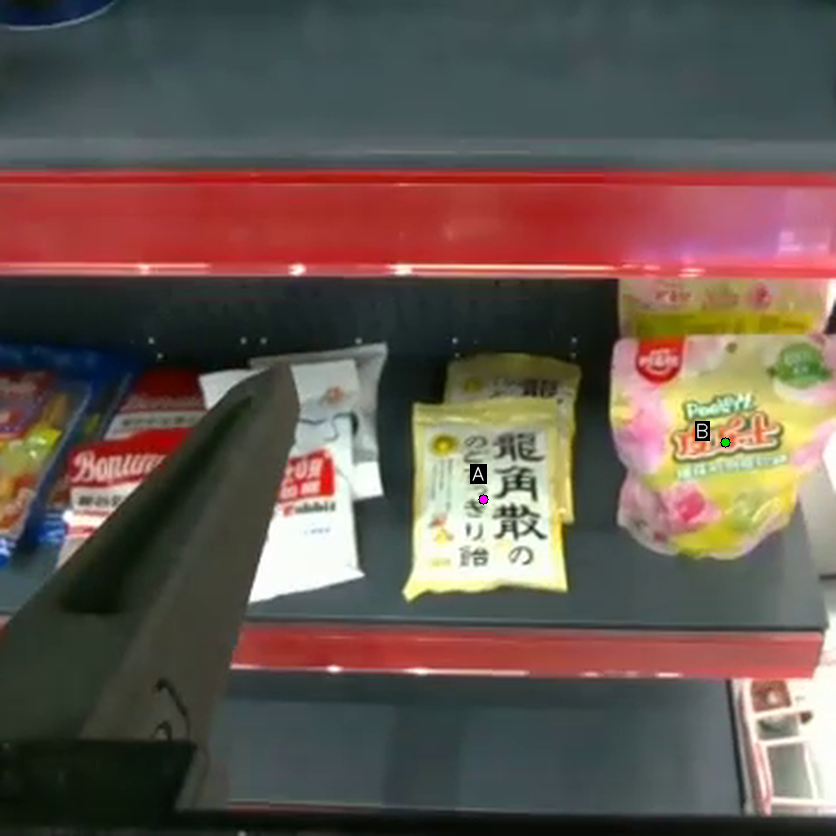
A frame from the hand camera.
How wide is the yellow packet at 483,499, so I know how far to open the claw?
The real width of the yellow packet at 483,499 is roughly 11.8 centimetres.

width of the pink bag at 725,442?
The pink bag at 725,442 measures 15.3 centimetres across.

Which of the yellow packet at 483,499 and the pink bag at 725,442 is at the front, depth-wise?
Of the yellow packet at 483,499 and the pink bag at 725,442, the one in front from the camera's view is the pink bag.

